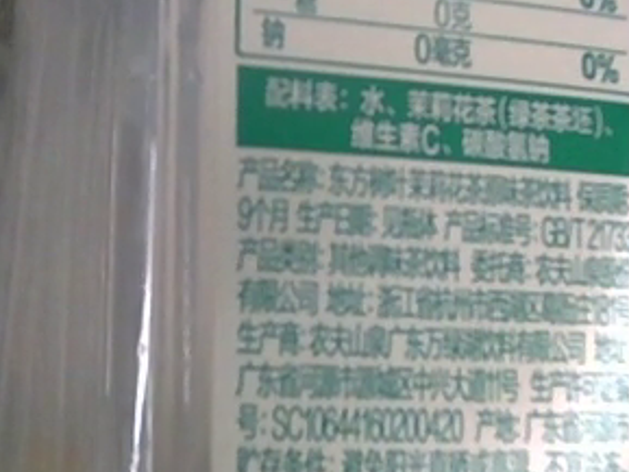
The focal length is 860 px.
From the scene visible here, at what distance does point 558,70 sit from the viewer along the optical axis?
68 millimetres

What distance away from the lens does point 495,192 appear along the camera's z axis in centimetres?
6.6

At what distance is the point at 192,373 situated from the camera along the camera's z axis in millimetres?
59

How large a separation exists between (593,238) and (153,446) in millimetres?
37

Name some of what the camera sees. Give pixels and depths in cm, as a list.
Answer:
- bottle [371,188]: 6.4 cm

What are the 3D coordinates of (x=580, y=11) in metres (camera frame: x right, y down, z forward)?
(0.022, -0.018, 0.069)

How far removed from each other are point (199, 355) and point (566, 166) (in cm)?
3.3

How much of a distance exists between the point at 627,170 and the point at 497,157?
12 millimetres

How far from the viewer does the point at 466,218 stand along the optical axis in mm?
65

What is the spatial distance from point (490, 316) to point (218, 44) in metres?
0.03

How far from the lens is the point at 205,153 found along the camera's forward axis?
6.0 centimetres

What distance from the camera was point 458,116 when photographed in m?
0.07

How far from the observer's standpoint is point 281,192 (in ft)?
0.20

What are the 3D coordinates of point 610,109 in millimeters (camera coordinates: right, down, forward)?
(24, -10, 70)

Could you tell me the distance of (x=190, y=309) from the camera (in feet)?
0.20
